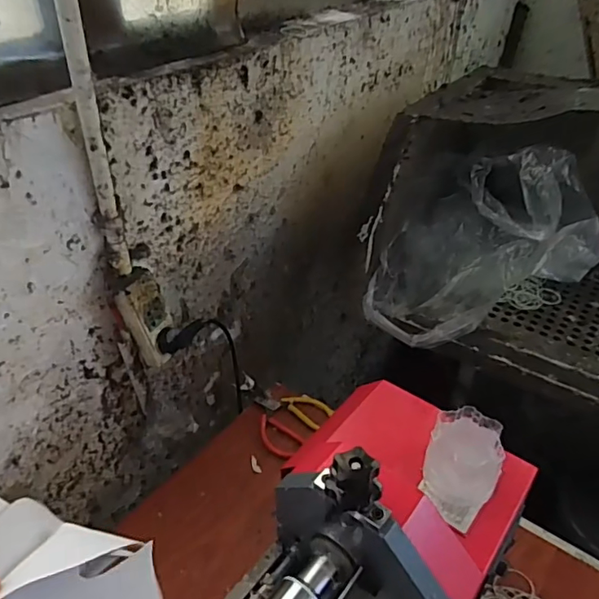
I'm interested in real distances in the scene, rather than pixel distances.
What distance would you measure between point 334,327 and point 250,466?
618mm

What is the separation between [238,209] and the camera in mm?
869

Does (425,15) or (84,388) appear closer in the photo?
(84,388)

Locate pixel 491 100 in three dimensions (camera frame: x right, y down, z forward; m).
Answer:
(0.378, -0.391, 1.036)

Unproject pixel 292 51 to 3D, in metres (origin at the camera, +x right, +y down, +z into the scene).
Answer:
(-0.011, -0.391, 0.839)

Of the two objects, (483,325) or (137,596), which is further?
(483,325)

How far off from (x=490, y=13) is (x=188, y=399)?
132.2 cm

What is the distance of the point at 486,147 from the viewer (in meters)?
1.007

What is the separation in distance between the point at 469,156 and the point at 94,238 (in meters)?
0.727

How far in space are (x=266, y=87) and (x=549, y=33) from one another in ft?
4.248

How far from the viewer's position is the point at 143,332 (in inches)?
27.93

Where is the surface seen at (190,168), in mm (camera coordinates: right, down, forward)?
(-153, -184, 745)

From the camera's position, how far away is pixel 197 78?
27.65 inches

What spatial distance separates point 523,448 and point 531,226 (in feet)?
2.036

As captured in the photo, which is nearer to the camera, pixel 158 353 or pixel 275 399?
pixel 158 353

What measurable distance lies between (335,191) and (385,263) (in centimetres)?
26.8

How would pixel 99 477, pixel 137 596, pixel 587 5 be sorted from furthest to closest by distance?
pixel 587 5, pixel 99 477, pixel 137 596

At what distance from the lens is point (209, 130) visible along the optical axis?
750 mm

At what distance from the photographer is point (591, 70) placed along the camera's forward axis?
4.983 ft

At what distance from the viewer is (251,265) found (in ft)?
3.134

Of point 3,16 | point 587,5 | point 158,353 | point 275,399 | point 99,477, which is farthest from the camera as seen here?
point 587,5

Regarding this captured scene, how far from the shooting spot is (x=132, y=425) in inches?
33.16

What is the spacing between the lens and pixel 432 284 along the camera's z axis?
3.252 feet
